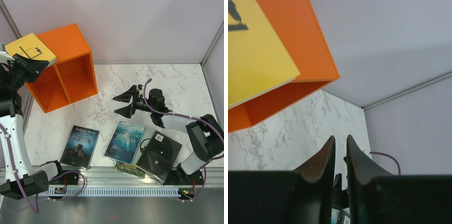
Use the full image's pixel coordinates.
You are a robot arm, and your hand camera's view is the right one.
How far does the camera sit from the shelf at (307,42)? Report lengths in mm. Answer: ~315 millimetres
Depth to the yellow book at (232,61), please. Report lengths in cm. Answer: ~14.7 centimetres
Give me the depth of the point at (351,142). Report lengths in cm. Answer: ~12.2 centimetres
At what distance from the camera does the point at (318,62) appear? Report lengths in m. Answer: ~0.322 metres
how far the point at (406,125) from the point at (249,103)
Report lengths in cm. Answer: ~79.4 centimetres
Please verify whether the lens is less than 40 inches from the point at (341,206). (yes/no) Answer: yes
